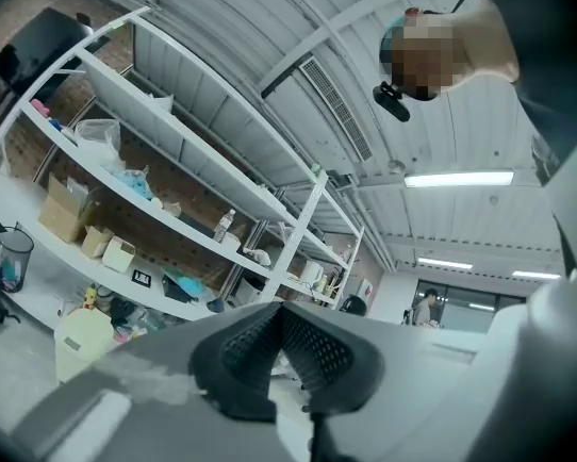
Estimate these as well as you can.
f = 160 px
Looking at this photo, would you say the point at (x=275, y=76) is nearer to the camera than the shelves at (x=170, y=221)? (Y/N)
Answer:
N
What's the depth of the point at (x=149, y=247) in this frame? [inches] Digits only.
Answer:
40.7
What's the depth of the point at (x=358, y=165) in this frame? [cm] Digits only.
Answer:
216.3
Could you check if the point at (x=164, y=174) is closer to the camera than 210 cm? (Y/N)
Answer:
Y
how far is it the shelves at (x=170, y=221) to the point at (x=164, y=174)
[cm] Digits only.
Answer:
73.5
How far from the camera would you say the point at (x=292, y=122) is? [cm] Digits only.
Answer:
157.8
